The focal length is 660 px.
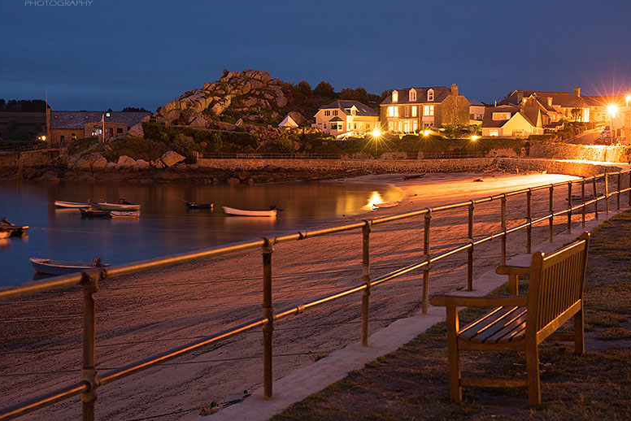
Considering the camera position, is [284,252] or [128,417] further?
[284,252]

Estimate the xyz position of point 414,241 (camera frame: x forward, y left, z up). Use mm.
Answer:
(20685, -3088, -979)

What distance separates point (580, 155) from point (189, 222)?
42.2 meters

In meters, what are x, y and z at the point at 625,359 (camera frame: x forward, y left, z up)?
(5.47, -2.57, -1.24)

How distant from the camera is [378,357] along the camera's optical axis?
5.90 metres

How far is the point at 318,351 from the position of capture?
296 inches

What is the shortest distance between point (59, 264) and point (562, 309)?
792 inches

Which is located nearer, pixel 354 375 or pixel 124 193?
pixel 354 375

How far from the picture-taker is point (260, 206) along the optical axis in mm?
50675

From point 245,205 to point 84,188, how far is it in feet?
84.8

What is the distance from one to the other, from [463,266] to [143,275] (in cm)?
1000

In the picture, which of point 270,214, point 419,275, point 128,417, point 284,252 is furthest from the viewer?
point 270,214

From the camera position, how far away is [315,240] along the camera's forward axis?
23.8 metres

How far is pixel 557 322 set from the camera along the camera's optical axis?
199 inches

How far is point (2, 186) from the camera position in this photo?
7301 cm

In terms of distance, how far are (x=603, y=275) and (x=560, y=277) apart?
5069 millimetres

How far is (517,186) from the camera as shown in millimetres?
48994

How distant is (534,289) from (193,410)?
135 inches

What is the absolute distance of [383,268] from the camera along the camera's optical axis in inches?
615

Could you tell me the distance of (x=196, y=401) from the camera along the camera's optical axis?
657 centimetres

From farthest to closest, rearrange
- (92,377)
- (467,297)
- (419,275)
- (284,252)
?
(284,252), (419,275), (467,297), (92,377)

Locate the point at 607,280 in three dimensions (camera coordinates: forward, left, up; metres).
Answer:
(9.17, -4.06, -0.98)
